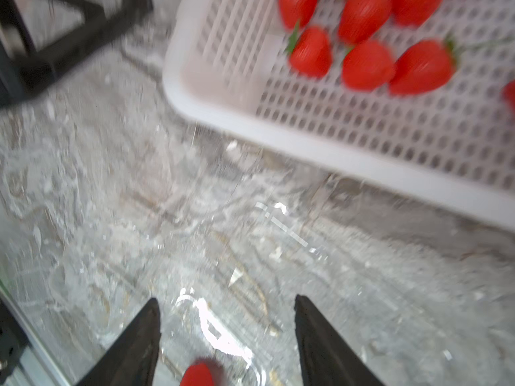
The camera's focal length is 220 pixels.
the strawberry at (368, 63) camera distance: 18.4 cm
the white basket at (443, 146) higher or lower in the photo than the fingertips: higher
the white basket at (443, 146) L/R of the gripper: right
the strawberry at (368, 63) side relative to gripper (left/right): right
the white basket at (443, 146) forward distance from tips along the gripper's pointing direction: 12.9 cm
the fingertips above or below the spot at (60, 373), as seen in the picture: above
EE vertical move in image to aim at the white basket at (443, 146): up
